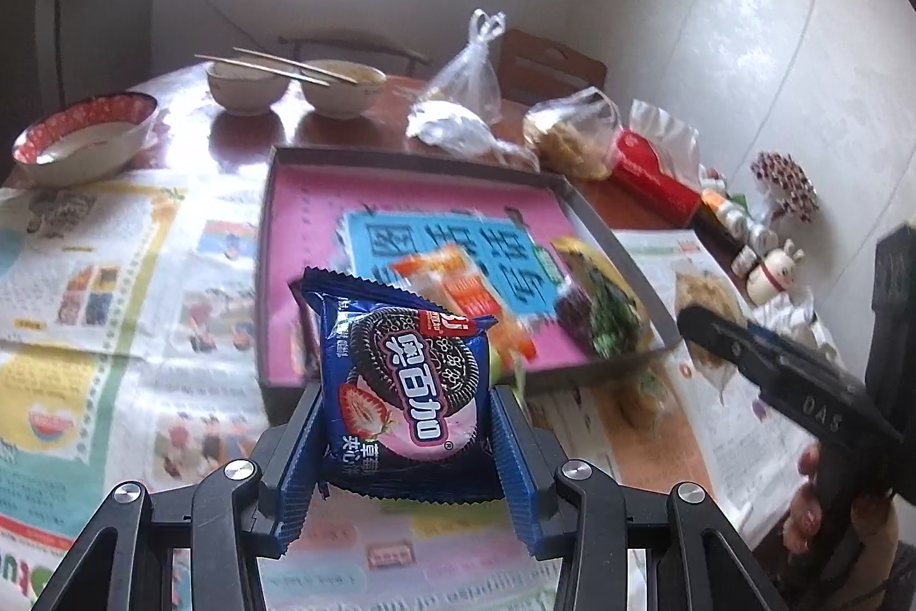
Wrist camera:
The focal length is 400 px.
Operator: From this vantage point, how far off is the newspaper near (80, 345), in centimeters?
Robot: 17.6 centimeters
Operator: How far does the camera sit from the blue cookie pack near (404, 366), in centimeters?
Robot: 11.3 centimeters
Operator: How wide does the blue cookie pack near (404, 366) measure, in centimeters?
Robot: 4.8 centimeters
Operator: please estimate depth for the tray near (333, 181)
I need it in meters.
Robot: 0.331 meters
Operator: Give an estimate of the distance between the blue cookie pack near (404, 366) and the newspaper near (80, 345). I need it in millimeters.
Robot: 210 millimeters
